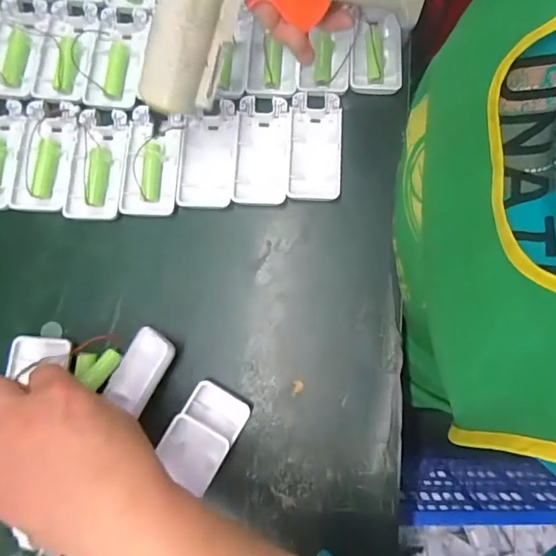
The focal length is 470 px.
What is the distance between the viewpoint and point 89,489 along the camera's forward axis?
0.915 feet

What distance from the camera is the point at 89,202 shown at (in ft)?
1.307

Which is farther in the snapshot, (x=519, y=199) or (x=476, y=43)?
(x=476, y=43)

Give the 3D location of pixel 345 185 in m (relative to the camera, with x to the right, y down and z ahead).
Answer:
(0.059, -0.080, 0.393)

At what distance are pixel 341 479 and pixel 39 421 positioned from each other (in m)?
0.210

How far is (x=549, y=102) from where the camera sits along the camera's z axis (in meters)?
0.223

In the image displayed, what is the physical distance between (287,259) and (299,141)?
104 millimetres

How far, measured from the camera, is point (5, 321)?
0.408m

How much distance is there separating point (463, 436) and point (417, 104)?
0.218 metres

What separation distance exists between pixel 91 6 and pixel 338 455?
1.438 feet

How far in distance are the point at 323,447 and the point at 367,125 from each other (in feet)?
0.882

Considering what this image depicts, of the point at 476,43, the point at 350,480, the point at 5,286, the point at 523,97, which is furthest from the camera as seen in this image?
the point at 5,286

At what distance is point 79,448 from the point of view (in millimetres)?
290

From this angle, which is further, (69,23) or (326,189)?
(69,23)

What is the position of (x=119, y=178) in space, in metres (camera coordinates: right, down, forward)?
(-0.133, -0.086, 0.405)

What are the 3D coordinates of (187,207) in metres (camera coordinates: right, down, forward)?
(-0.074, -0.060, 0.391)

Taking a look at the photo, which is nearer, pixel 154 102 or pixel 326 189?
pixel 154 102

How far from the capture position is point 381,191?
38.8 cm

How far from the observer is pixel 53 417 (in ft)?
0.978

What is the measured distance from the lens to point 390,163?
39.1 cm

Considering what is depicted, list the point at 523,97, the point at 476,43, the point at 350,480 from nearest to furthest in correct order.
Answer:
the point at 523,97, the point at 476,43, the point at 350,480

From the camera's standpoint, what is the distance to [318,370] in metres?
0.381

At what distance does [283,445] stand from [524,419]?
21.3 centimetres
